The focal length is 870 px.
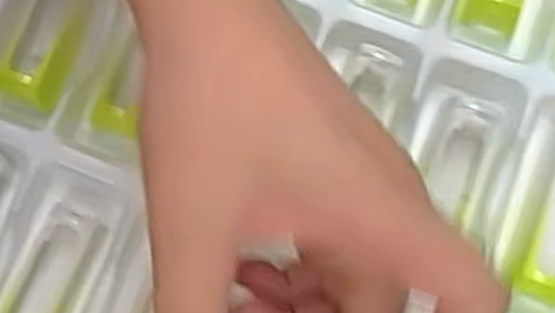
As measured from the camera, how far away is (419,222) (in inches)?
9.58

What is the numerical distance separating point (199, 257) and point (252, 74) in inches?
2.15

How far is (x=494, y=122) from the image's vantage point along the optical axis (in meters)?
0.408

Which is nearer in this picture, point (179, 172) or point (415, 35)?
point (179, 172)

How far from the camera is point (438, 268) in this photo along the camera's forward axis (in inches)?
9.60

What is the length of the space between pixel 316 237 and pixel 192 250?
3.6 cm

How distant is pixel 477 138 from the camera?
408 mm

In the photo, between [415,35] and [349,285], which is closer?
[349,285]

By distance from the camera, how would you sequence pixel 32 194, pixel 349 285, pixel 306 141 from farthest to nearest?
pixel 32 194, pixel 349 285, pixel 306 141

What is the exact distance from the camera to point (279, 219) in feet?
0.805

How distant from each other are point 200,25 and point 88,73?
15.2 centimetres

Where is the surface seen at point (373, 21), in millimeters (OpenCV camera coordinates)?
(44, -63, 407)

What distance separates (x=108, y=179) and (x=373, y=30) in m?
0.141

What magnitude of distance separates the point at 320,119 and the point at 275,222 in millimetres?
32

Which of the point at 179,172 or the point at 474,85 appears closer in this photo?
the point at 179,172

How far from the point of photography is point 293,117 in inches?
9.46

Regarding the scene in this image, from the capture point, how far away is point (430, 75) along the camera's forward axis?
16.17 inches

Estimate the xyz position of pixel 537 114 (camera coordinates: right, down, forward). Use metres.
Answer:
(0.117, -0.019, 0.405)

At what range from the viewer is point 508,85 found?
0.408 meters

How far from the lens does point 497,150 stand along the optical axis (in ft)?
1.332

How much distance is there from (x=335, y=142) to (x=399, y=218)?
0.027 metres

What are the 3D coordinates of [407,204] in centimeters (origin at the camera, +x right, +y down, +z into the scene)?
(3.5, 1.3, 24.4)

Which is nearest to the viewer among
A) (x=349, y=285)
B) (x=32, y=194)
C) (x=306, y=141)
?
(x=306, y=141)
